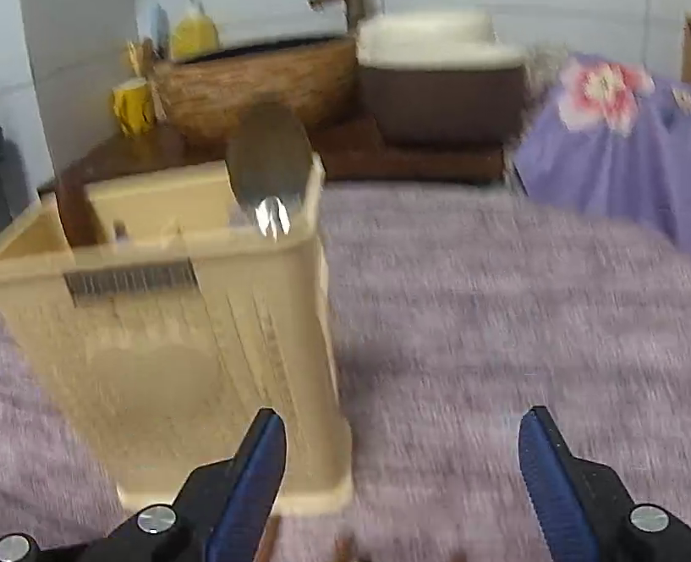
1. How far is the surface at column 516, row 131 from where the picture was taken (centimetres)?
69.4 cm
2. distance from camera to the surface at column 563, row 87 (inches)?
26.1 in
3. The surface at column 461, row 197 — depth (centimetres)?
54.0 cm
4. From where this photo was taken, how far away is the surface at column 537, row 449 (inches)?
4.0 in
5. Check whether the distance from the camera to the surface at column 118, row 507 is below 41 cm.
Yes
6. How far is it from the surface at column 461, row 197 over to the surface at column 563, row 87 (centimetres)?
29.2 cm
